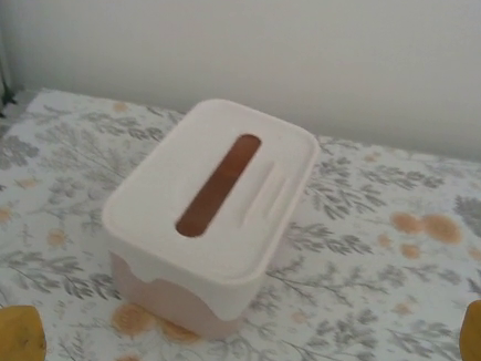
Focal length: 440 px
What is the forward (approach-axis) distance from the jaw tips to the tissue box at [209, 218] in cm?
20.6
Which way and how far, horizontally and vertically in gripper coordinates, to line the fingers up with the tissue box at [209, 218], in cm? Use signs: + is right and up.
[-2.9, -10.5]
